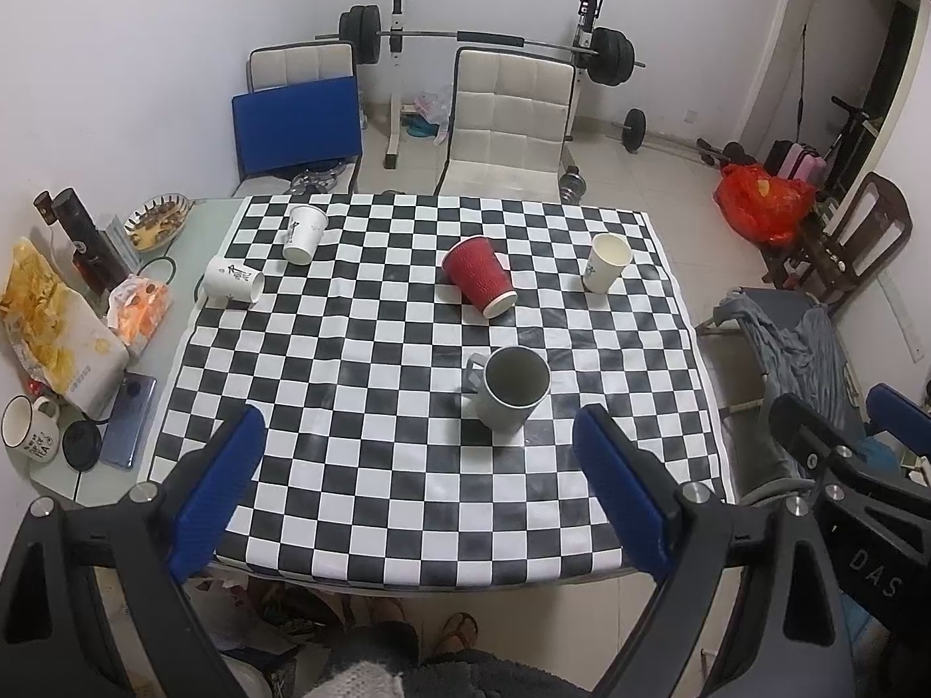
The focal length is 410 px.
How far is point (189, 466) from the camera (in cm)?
8.2
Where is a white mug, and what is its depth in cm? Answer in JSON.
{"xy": [511, 385], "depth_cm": 51.6}
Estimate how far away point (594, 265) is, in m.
0.634
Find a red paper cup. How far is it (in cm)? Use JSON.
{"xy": [471, 264], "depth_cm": 61.3}
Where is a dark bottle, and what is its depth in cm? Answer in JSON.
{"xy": [94, 252], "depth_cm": 53.5}
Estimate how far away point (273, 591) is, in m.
0.808
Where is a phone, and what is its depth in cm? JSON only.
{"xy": [127, 421], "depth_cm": 49.9}
